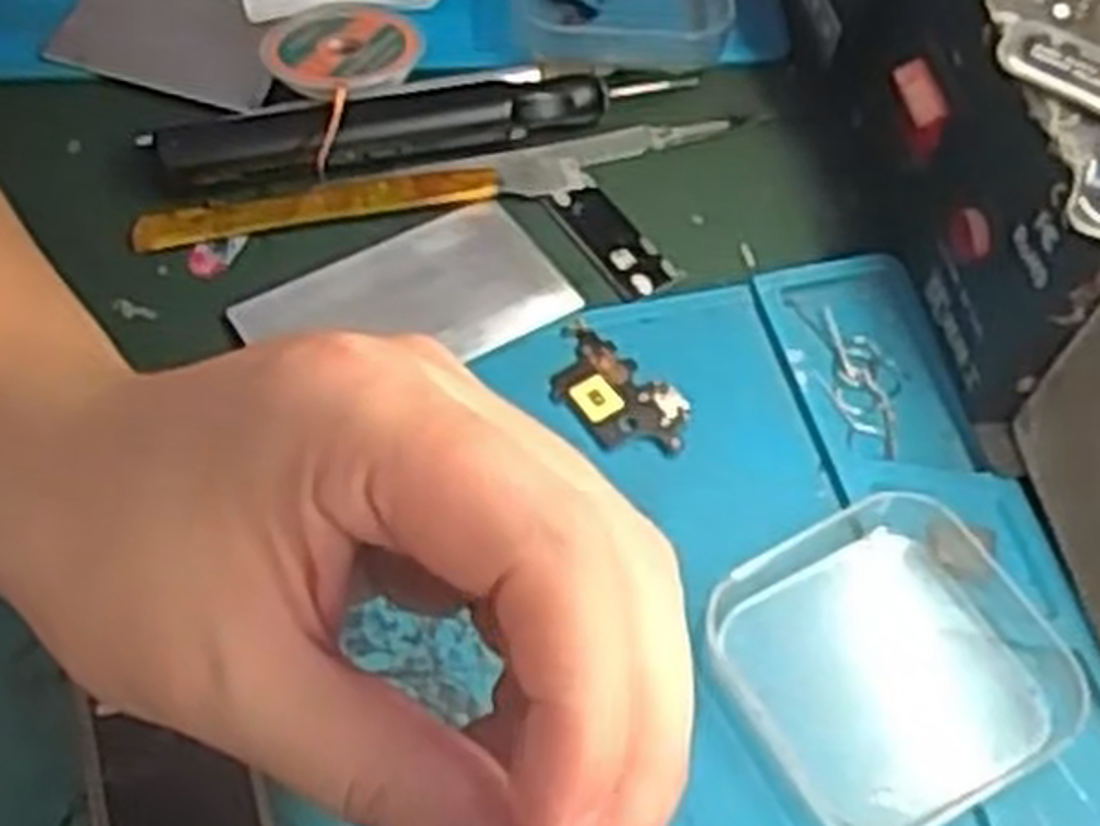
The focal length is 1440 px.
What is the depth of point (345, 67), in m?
0.400
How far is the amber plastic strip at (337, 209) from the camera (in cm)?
38.8
